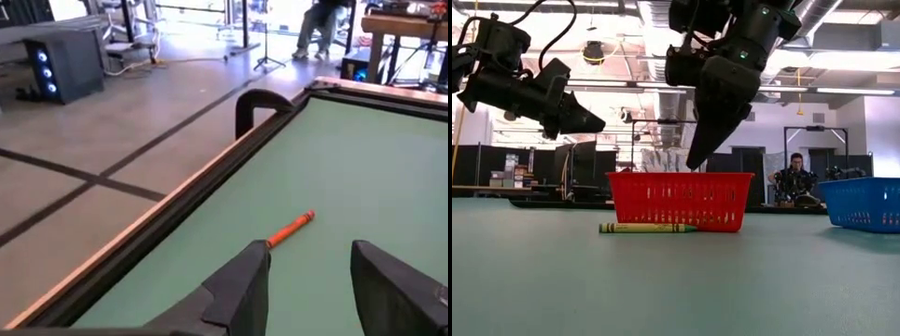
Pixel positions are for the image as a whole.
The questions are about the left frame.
Straight-line distance, gripper fingertips to the orange crayon at pixel (x=291, y=228)?
10.3 inches
